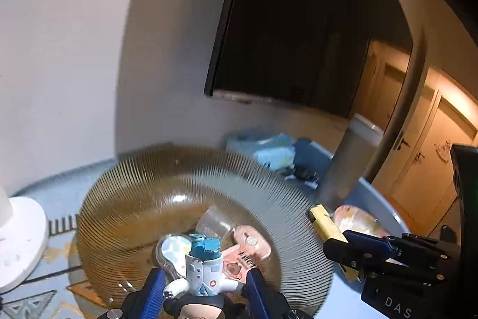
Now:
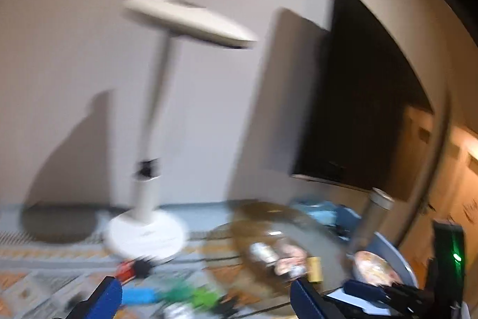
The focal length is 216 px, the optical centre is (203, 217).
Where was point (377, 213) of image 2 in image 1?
[360, 151]
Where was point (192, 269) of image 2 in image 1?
[55, 289]
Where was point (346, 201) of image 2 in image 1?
[310, 132]
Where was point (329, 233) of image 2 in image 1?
[287, 186]
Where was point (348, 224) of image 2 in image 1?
[316, 164]
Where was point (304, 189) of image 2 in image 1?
[242, 118]
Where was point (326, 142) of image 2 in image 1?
[268, 38]
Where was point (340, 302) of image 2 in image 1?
moved
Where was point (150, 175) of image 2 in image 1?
out of view
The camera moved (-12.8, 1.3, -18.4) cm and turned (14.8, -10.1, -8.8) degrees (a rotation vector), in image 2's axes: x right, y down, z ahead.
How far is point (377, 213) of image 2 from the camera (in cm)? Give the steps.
In image 1: (360, 151)
Lens distortion: too large to triangulate
Depth by eye ~ 43.6 cm
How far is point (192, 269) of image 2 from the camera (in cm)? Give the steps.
In image 1: (55, 289)
Lens distortion: too large to triangulate
Depth by eye ~ 37.1 cm
